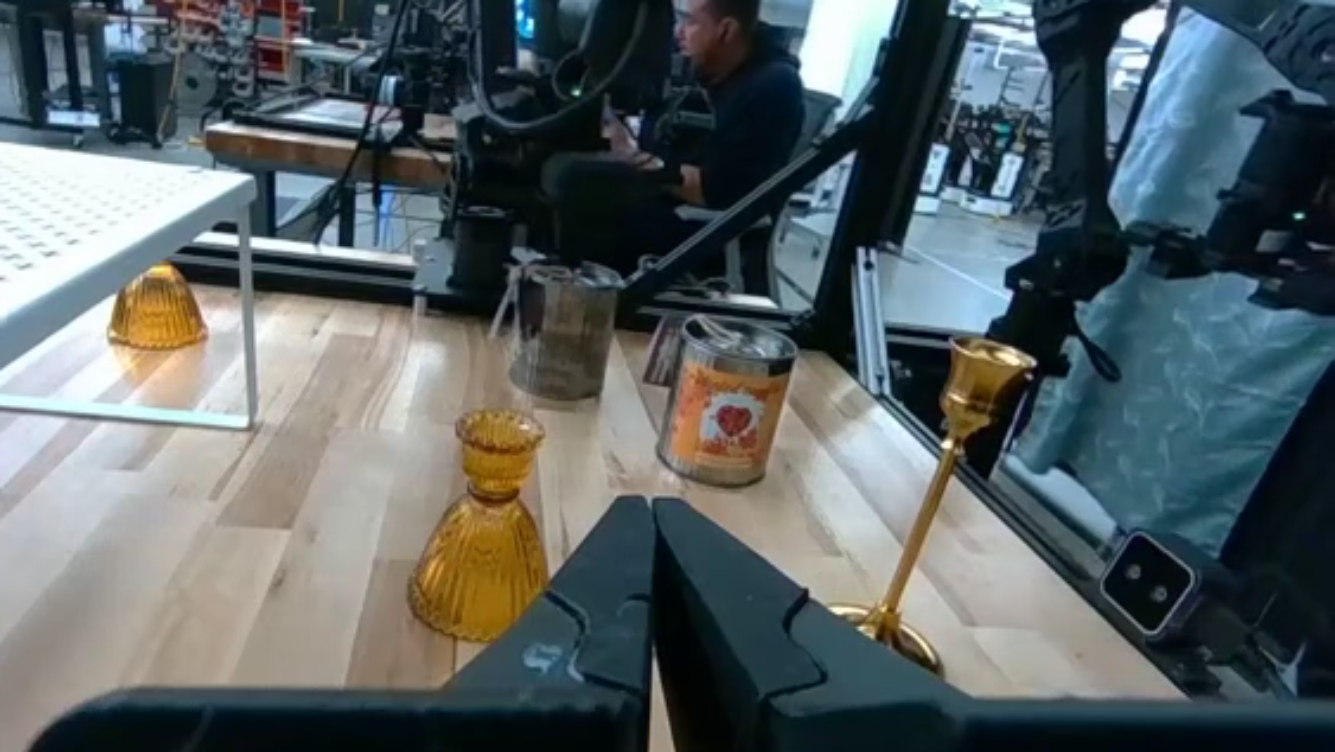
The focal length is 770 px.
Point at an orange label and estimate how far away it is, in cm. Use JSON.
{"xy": [726, 416], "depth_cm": 49.1}
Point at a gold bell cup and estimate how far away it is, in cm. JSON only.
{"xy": [157, 314], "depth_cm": 57.9}
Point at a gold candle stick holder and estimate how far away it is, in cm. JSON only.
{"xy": [989, 368], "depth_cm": 30.0}
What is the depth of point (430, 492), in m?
0.453
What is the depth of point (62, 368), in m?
0.521
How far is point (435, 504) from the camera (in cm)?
44.3
